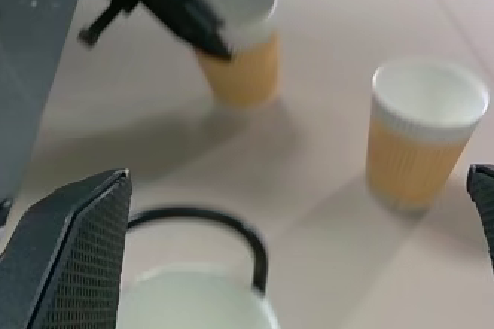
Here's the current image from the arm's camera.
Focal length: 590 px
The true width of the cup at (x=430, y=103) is 0.060 m.
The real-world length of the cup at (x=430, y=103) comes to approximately 0.101 m.
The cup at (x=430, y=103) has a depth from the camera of 0.403 m.
